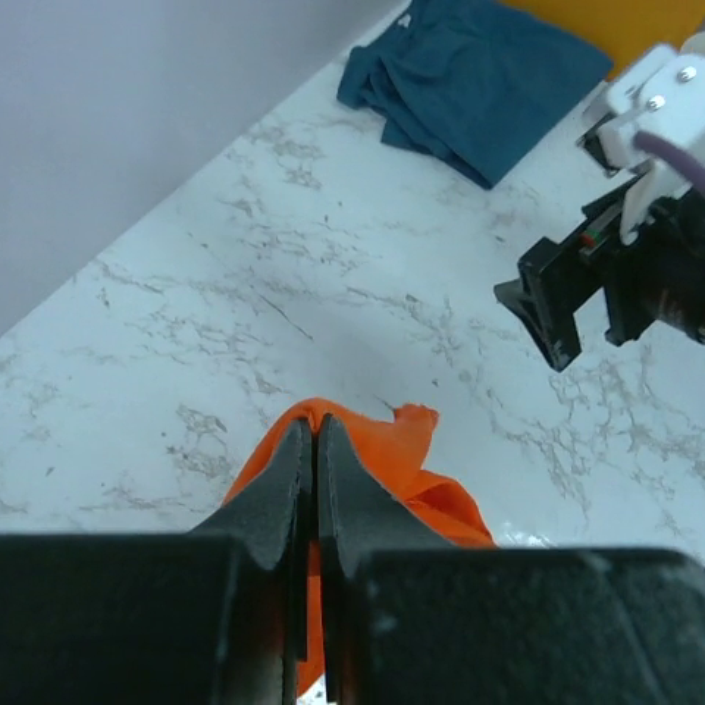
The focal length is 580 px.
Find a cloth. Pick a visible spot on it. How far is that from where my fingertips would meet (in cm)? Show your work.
Where the fingertips would meet: at (316, 426), depth: about 14.9 cm
Cloth: at (469, 80), depth: about 72.8 cm
Forward = object depth - fingertip depth = 72.8 - 14.9 = 57.9 cm
Right of the fingertips: about 18.8 cm
Down from the fingertips: about -36.8 cm
Distance = sqrt(forward^2 + right^2 + down^2) = sqrt(57.9^2 + 18.8^2 + (-36.8)^2) = 71.1 cm
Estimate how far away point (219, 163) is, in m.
0.733
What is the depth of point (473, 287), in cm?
64.8
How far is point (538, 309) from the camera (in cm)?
32.1
